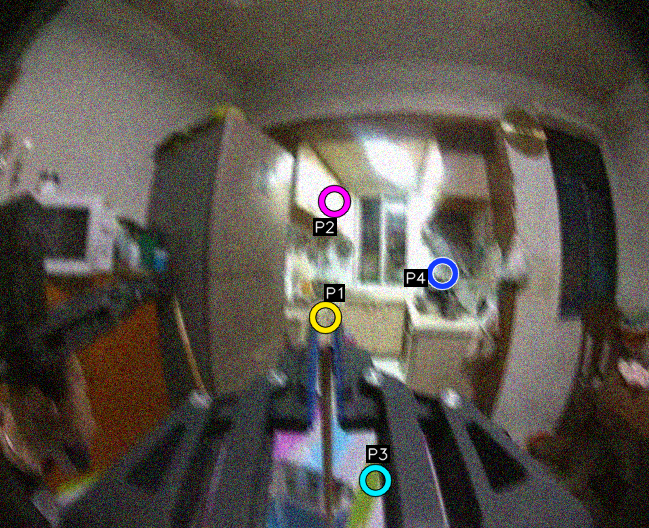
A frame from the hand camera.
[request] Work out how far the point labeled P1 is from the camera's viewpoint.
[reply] approx. 7.7 feet
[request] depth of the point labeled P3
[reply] approx. 1.2 feet
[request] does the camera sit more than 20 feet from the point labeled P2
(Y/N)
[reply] N
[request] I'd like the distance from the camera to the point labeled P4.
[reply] approx. 9.7 feet
